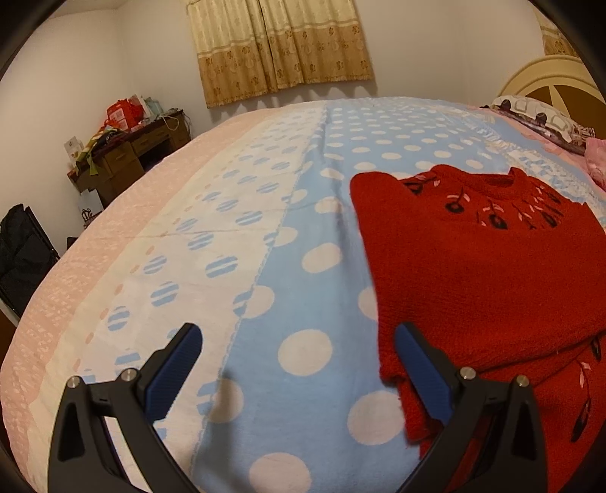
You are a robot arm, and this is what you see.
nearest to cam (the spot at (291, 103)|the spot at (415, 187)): the spot at (415, 187)
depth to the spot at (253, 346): 0.13 meters
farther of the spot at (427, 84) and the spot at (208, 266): the spot at (427, 84)
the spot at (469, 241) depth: 0.14 meters
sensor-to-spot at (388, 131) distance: 0.41 meters
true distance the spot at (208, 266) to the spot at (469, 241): 0.22 meters
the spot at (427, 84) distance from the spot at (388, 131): 1.82 meters
